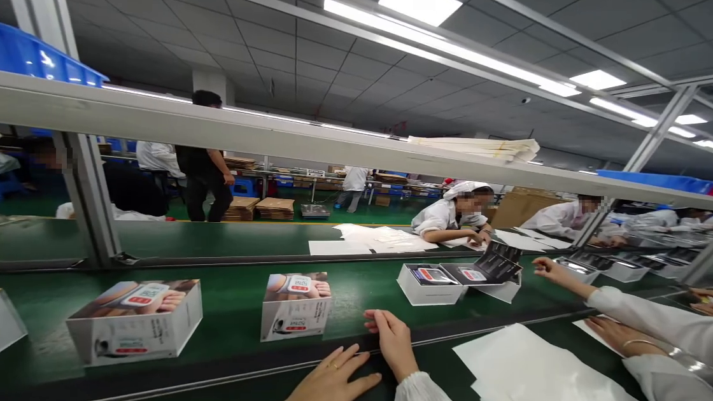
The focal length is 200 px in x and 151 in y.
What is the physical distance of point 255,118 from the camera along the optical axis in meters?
0.229

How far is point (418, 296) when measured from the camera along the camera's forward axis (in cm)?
52.9

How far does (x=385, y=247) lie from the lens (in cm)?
86.2

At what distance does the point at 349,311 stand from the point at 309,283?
17.9 centimetres

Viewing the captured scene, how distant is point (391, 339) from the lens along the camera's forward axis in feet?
1.169

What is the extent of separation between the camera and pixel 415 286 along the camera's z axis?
53.5 cm

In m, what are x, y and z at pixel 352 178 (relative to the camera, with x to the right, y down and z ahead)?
(-0.075, -0.514, 3.519)

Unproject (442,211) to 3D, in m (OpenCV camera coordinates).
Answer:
(0.498, 0.081, 1.156)

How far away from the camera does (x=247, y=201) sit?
2.812 metres

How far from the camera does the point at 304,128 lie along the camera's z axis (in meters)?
0.247

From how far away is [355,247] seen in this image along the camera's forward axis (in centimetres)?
82.3

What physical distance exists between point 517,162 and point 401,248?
64.6 cm

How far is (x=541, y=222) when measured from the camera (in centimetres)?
162.4

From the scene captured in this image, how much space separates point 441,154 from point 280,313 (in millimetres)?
457

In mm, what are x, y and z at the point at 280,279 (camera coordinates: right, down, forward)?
(-156, 216, 411)
